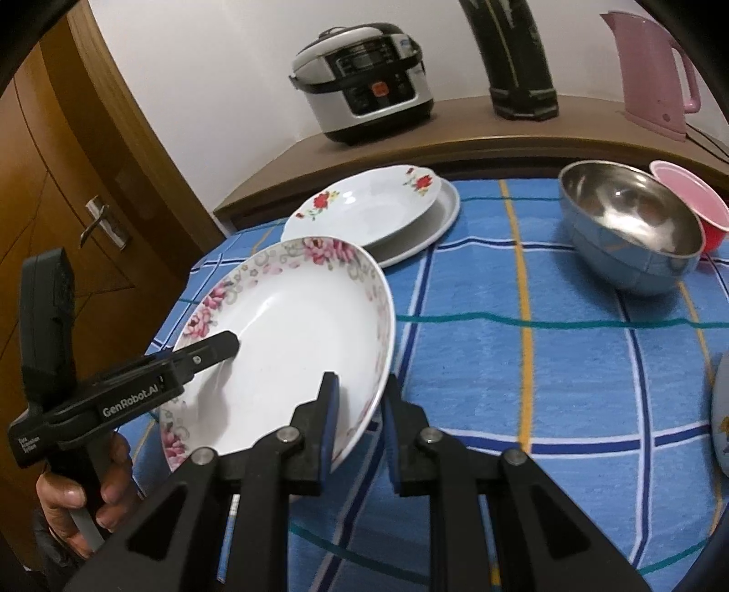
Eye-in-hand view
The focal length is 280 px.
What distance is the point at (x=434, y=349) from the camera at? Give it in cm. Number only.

17.1

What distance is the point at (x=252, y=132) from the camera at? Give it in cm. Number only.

56.8

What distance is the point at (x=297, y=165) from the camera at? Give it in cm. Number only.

46.5

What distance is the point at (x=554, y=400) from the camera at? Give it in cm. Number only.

11.8

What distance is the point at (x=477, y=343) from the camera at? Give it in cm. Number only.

16.0

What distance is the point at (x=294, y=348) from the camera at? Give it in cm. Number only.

16.1

